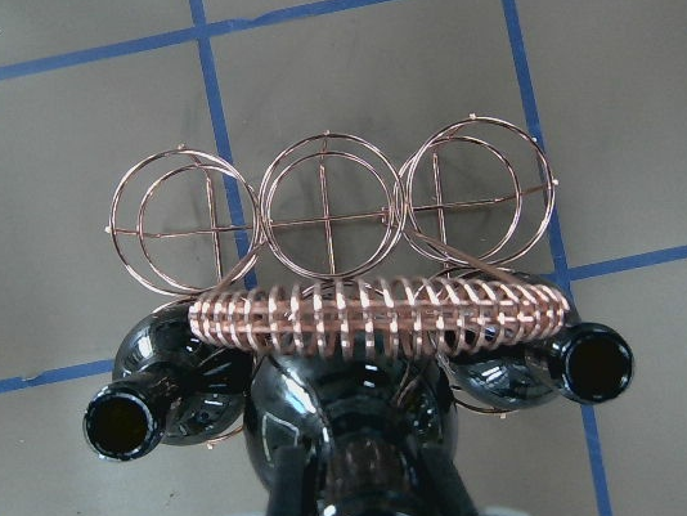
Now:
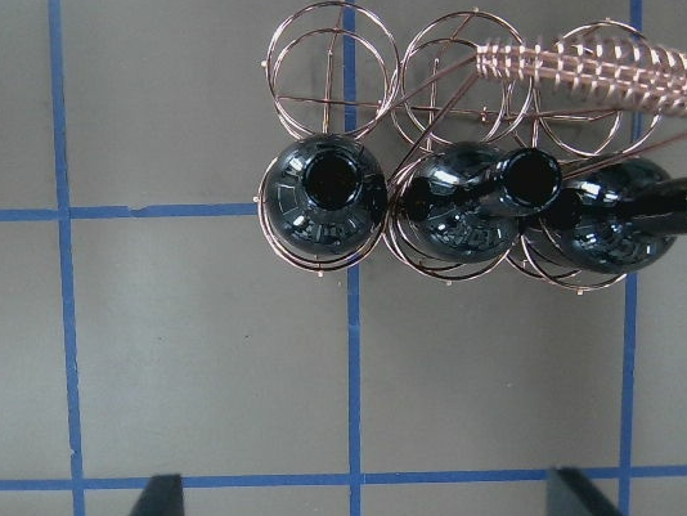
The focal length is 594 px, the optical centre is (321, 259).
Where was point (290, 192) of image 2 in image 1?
hidden
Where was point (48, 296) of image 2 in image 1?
out of view
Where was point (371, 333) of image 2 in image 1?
hidden
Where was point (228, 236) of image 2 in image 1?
hidden
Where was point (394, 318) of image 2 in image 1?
hidden
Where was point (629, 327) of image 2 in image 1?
[587, 414]
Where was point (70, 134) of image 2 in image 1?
out of view
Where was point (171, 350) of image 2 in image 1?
out of view
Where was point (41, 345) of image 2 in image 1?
out of view
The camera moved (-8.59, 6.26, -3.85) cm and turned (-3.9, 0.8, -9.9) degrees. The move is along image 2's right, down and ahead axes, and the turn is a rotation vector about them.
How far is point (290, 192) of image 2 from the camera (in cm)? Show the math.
Match in image 1: hidden, so can't triangulate
Depth by eye ≈ 32.4 cm
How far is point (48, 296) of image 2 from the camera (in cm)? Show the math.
Match in image 1: out of view, so can't triangulate
Depth by eye ≈ 50.6 cm
